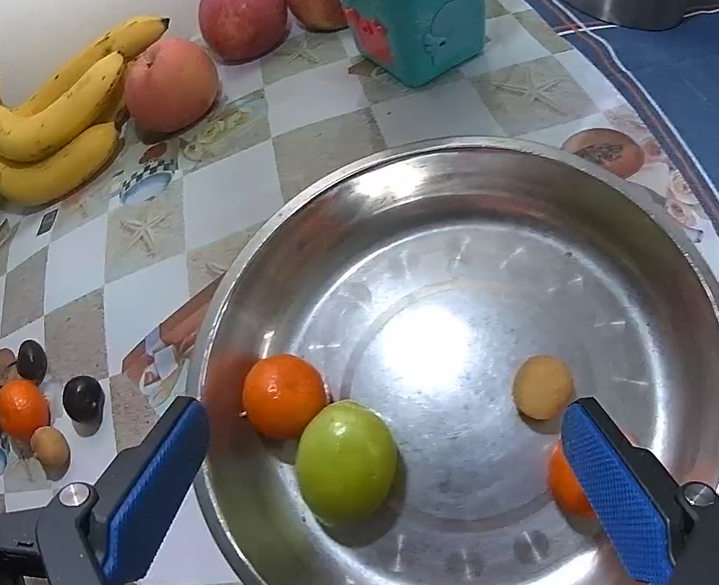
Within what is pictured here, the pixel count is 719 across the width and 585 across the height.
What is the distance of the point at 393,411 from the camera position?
191 millimetres

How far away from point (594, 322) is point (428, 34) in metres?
0.183

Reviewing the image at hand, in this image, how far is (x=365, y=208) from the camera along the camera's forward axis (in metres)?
0.213

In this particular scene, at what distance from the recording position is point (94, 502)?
2.65 inches

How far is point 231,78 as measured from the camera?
317 mm

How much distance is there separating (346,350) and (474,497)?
8.9 cm

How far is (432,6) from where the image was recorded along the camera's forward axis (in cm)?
20.9

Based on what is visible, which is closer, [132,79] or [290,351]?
[290,351]

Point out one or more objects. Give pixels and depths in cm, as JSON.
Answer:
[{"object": "green fruit", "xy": [347, 462], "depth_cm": 15.2}, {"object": "small tan fruit", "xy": [542, 386], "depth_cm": 16.0}, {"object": "teal box", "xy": [421, 12], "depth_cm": 20.9}, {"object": "steel bowl", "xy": [660, 244], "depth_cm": 16.2}]

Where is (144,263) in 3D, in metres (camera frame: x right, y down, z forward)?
(-0.136, -0.017, 0.256)

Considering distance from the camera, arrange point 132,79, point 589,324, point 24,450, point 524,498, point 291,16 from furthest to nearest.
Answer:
point 291,16, point 132,79, point 24,450, point 589,324, point 524,498

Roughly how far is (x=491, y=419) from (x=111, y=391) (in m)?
0.209

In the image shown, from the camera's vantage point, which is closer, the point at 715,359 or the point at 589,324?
the point at 715,359

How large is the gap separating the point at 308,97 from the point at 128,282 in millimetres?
171

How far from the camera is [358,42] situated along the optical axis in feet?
0.896

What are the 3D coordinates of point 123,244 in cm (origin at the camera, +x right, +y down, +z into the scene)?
(-15.9, -3.1, 26.7)

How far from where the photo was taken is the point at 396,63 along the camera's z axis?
9.92 inches

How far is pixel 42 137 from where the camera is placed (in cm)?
27.1
